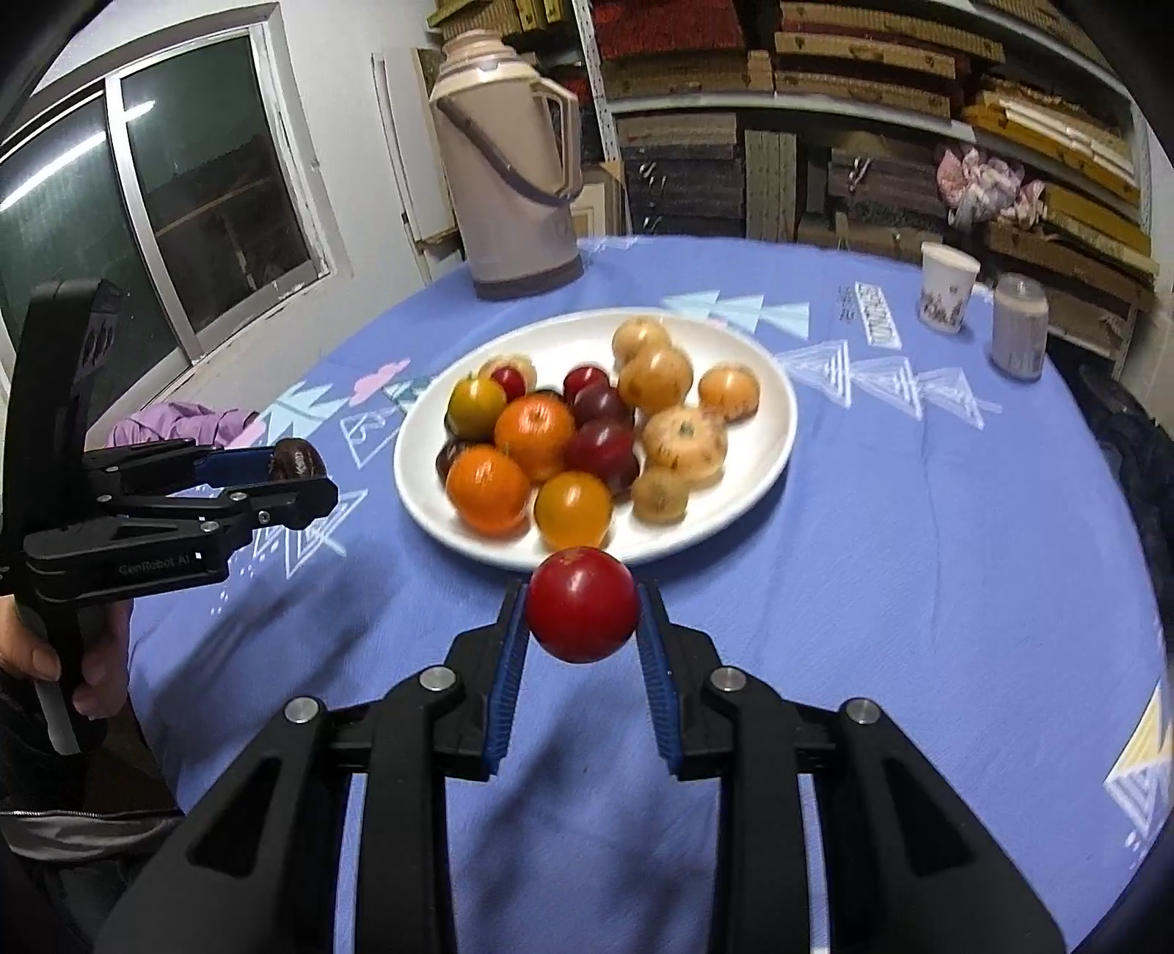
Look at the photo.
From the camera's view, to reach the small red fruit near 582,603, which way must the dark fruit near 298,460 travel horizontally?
right

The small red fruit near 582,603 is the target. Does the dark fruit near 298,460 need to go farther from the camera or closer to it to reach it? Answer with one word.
closer

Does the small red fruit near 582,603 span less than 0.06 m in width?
yes

